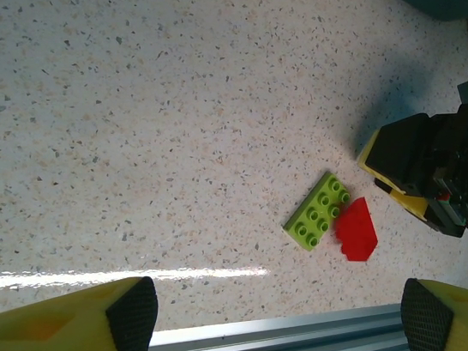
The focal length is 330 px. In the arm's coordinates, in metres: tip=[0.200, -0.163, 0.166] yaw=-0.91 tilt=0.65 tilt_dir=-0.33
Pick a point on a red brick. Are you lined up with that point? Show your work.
Red brick: at (355, 229)
Where the gripper would land if lowered straight down: (157, 197)
Error right in the image: about 0.162 m
Error up in the image: about -0.042 m
Image right, in the arm's axes = (cos(yaw), sin(yaw)) = (cos(-0.91), sin(-0.91)) = (0.614, -0.790)
Image up, in the arm's axes = (-sin(yaw), cos(yaw)) = (0.790, 0.614)
Move = error right * image right + error up * image up = 0.162 * (0.614, -0.790) + (-0.042) * (0.790, 0.614) = (0.066, -0.154) m
Target = tip + move = (0.200, -0.163) + (0.066, -0.154) = (0.266, -0.317) m
Distance to move = sqrt(0.066^2 + (-0.154)^2) = 0.168 m
Lined up (within 0.02 m)? 0.168 >= 0.02, so no
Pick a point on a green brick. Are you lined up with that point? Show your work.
Green brick: at (317, 212)
Where the gripper would land if lowered straight down: (157, 197)
Error right in the image: about 0.125 m
Error up in the image: about -0.024 m
Image right, in the arm's axes = (cos(yaw), sin(yaw)) = (cos(-0.91), sin(-0.91)) = (0.614, -0.790)
Image up, in the arm's axes = (-sin(yaw), cos(yaw)) = (0.790, 0.614)
Move = error right * image right + error up * image up = 0.125 * (0.614, -0.790) + (-0.024) * (0.790, 0.614) = (0.058, -0.113) m
Target = tip + move = (0.200, -0.163) + (0.058, -0.113) = (0.258, -0.276) m
Distance to move = sqrt(0.058^2 + (-0.113)^2) = 0.127 m
Lined up (within 0.02 m)? 0.127 >= 0.02, so no
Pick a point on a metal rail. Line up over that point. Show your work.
Metal rail: at (343, 345)
Where the gripper would land if lowered straight down: (157, 197)
Error right in the image: about 0.178 m
Error up in the image: about -0.177 m
Image right, in the arm's axes = (cos(yaw), sin(yaw)) = (cos(-0.91), sin(-0.91)) = (0.614, -0.790)
Image up, in the arm's axes = (-sin(yaw), cos(yaw)) = (0.790, 0.614)
Move = error right * image right + error up * image up = 0.178 * (0.614, -0.790) + (-0.177) * (0.790, 0.614) = (-0.031, -0.249) m
Target = tip + move = (0.200, -0.163) + (-0.031, -0.249) = (0.169, -0.412) m
Distance to move = sqrt((-0.031)^2 + (-0.249)^2) = 0.251 m
Lined up already (within 0.02 m)? 0.251 >= 0.02, so no
